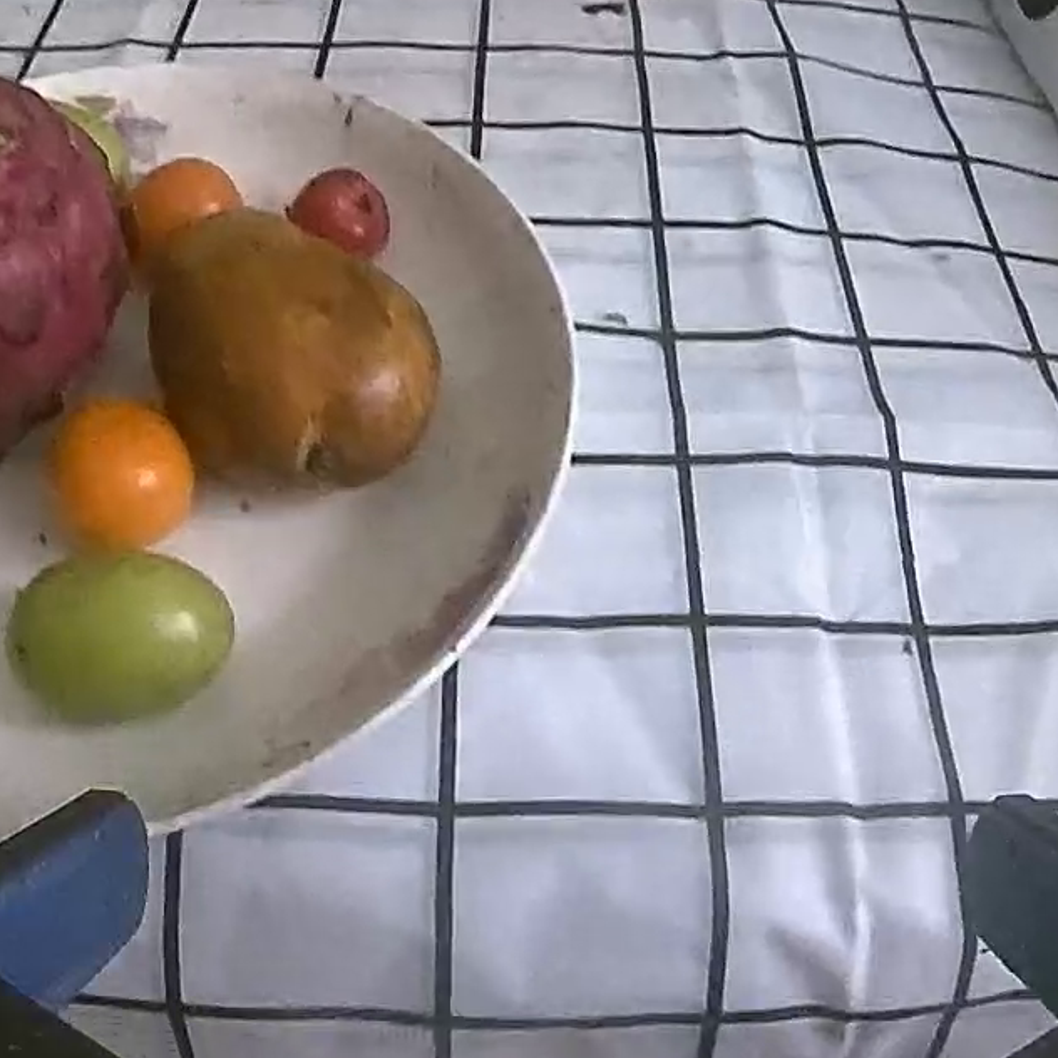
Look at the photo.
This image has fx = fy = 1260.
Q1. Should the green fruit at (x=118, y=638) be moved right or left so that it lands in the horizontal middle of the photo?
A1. Right.

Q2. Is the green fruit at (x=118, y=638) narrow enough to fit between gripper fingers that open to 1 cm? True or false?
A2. False.

